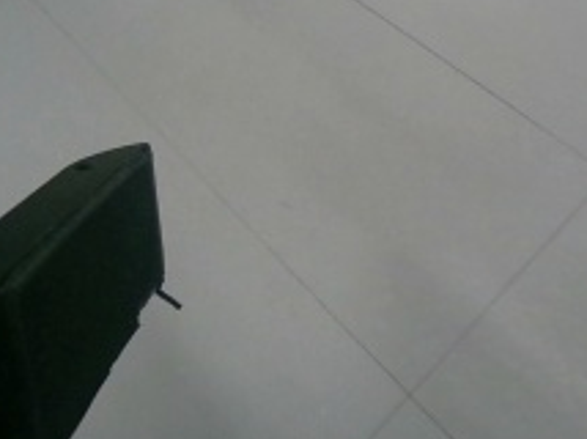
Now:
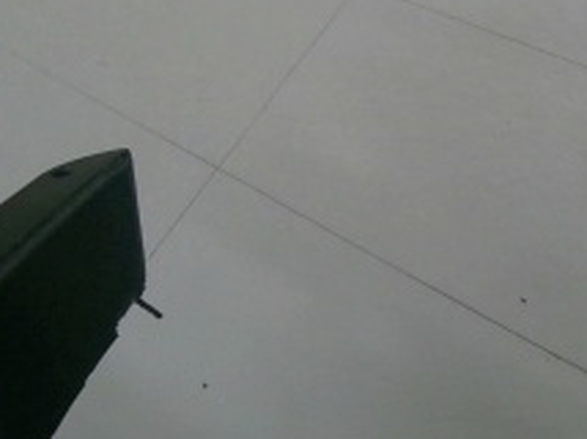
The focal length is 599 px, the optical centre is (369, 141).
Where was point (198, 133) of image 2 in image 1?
[386, 330]
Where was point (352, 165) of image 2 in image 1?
[572, 436]
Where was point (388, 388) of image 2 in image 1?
out of view
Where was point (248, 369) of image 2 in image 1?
out of view
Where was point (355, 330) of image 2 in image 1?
out of view
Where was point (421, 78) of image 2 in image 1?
out of view
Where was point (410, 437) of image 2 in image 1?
out of view
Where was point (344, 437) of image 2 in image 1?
out of view
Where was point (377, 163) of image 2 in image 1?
out of view
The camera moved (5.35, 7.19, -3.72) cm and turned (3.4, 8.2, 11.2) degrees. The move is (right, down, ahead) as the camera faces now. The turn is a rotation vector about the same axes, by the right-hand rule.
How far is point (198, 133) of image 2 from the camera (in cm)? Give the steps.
In image 1: (386, 330)
Lens distortion: small
Corrected for the turn = (386, 330) rotated by (-3.4, -8.2, -11.2) degrees = (341, 371)
Shift in y = 371 - 133 = 238 px
Pixels from centre = 371 - 141 = 230 px
Depth = (focal length · move down - pixels from centre · move ahead) / shift = (599 · 7.19 - 230 · (-3.72)) / 238 = (4306.81 - (-855.6)) / 238 = 5162.41 / 238 = 21.7 cm
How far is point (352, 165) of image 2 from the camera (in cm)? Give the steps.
In image 1: (572, 436)
Lens distortion: small
Corrected for the turn = (572, 436) rotated by (-3.4, -8.2, -11.2) degrees = (540, 430)
Shift in y = 430 - 165 = 265 px
Pixels from centre = 430 - 141 = 289 px
Depth = (focal length · move down - pixels from centre · move ahead) / shift = (599 · 7.19 - 289 · (-3.72)) / 265 = (4306.81 - (-1075.08)) / 265 = 5381.89 / 265 = 20.3 cm
